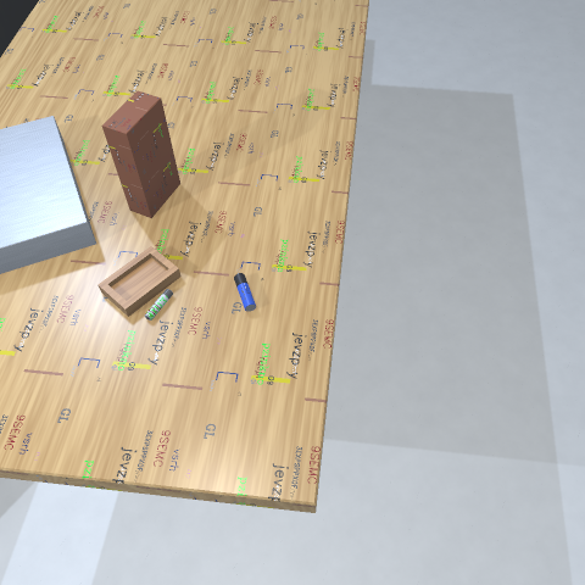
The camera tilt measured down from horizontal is 54 deg.
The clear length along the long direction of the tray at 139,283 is 66 mm.
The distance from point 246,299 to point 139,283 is 137 mm.
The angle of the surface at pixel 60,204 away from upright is 90 deg.
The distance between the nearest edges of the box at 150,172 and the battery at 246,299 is 159 mm.
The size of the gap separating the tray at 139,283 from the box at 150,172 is 62 mm.
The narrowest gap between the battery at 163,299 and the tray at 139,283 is 6 mm.
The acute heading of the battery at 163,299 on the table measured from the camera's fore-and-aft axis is 31 deg.
